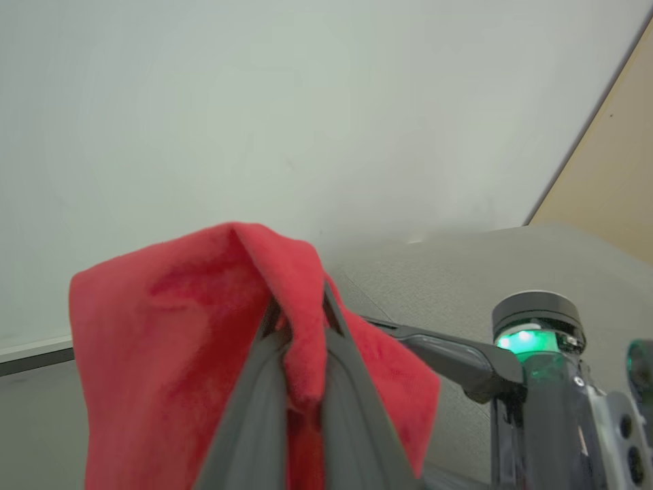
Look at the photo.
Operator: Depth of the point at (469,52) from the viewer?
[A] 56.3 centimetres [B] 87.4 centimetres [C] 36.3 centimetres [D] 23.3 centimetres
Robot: [B]
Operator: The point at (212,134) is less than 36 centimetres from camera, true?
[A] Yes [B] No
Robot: [B]
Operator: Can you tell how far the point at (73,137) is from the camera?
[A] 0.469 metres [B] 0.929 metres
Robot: [A]
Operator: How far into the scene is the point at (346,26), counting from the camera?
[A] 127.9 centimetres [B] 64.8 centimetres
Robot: [B]
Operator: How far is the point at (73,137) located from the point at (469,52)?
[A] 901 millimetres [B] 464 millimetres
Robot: [A]
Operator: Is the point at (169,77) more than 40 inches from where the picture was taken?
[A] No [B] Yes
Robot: [A]
